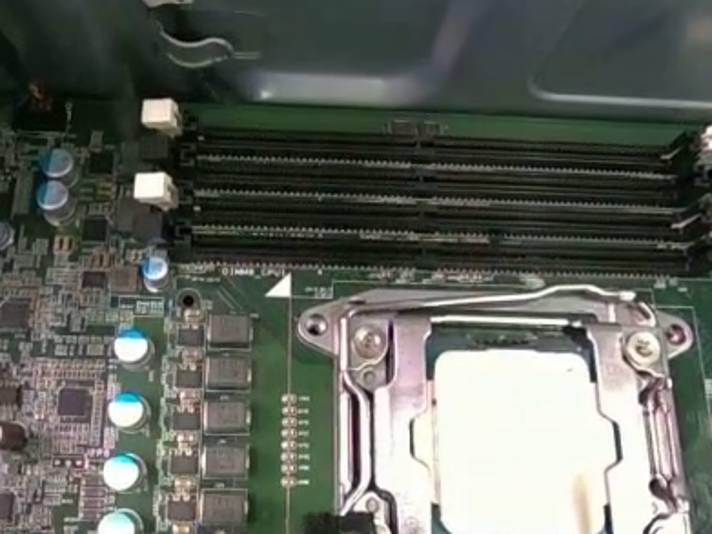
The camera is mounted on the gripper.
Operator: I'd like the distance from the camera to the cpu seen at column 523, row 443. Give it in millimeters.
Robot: 173 millimeters.
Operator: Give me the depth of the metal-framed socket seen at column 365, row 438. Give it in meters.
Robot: Roughly 0.170 meters.
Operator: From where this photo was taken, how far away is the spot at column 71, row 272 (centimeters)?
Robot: I'd estimate 17.7 centimeters.
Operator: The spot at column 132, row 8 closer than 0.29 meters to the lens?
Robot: Yes.
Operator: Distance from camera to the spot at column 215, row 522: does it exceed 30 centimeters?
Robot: No.
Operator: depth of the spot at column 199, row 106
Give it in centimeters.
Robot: It's about 19.5 centimeters away.
